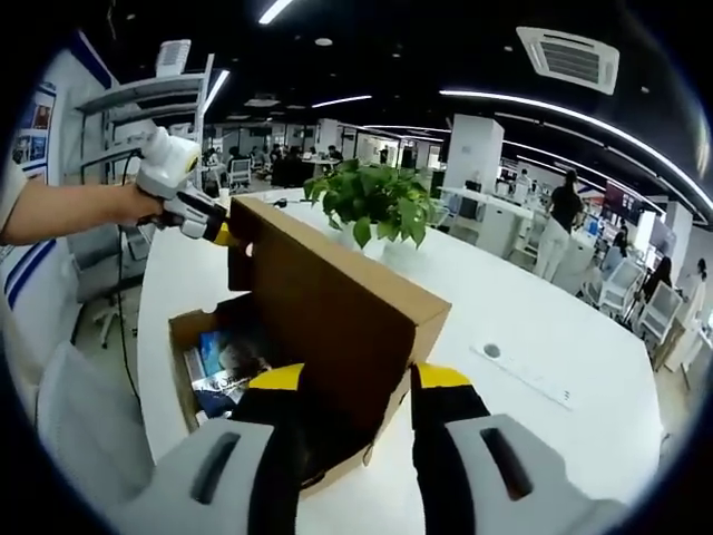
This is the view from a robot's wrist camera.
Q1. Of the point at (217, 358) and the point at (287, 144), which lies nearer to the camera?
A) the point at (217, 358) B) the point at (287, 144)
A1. A) the point at (217, 358)

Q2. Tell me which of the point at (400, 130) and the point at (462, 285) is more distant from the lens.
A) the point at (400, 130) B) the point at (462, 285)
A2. A) the point at (400, 130)

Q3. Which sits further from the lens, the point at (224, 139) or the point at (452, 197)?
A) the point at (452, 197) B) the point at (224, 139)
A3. B) the point at (224, 139)

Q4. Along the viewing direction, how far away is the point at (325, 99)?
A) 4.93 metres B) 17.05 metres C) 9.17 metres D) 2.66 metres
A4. A) 4.93 metres

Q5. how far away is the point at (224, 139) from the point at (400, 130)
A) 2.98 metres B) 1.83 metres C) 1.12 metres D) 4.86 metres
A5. D) 4.86 metres

